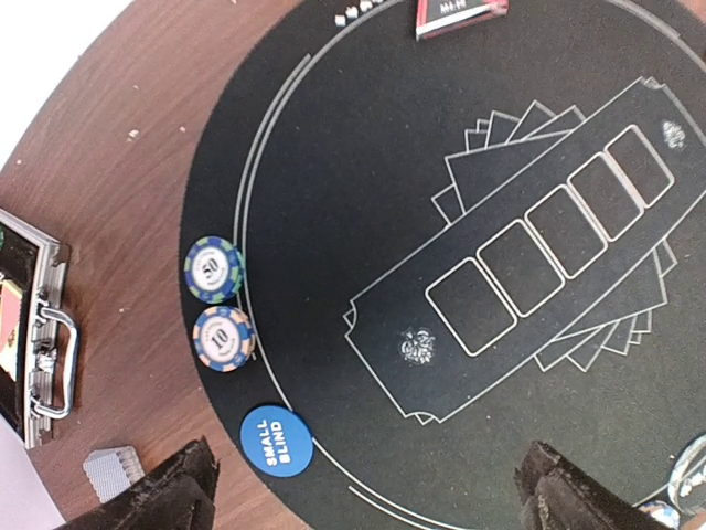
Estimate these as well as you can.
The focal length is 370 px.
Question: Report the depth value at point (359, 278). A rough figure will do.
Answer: 21 cm

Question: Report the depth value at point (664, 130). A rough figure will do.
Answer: 17 cm

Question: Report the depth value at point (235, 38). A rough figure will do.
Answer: 23 cm

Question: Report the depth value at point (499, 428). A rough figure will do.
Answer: 19 cm

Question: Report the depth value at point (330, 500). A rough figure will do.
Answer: 21 cm

